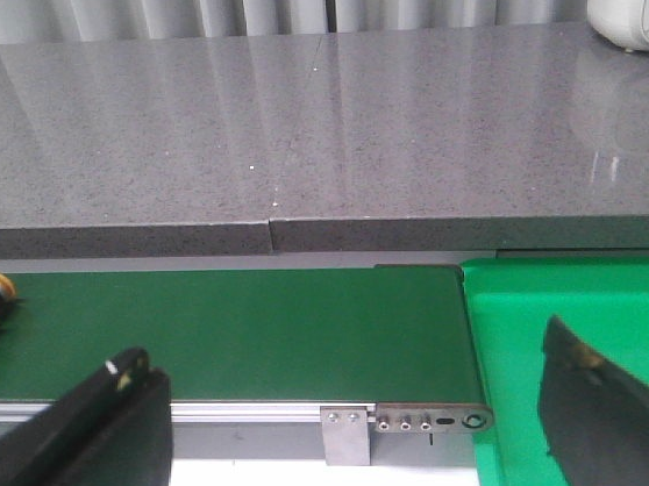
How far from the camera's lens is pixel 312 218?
0.55 metres

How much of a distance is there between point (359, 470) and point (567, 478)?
361mm

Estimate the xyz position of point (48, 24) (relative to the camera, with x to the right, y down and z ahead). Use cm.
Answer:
(-54.0, -42.7, 113.3)

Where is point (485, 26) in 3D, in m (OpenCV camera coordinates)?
(0.292, -0.393, 1.027)

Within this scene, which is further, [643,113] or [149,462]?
[643,113]

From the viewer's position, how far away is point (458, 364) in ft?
1.40

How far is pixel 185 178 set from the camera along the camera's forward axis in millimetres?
633

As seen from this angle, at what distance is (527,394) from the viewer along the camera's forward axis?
483mm

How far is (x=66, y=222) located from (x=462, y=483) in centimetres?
43.3

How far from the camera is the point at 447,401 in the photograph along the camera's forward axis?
40.1 cm

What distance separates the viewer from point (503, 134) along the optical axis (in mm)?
668

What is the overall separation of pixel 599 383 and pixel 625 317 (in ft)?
1.70

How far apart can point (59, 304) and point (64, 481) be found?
1.551 feet

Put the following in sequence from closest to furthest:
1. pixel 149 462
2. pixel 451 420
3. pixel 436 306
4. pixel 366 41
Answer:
pixel 149 462, pixel 451 420, pixel 436 306, pixel 366 41

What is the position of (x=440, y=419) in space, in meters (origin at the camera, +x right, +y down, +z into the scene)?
(0.081, 0.124, 0.406)

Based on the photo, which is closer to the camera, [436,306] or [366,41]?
[436,306]

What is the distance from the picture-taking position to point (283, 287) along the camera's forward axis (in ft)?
1.67

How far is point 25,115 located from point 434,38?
0.66 m

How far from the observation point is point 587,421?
9.4cm

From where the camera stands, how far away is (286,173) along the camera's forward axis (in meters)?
0.63

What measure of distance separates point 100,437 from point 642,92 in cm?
81.6

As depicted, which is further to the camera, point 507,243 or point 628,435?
point 507,243

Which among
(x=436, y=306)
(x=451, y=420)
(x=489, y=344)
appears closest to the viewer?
(x=451, y=420)
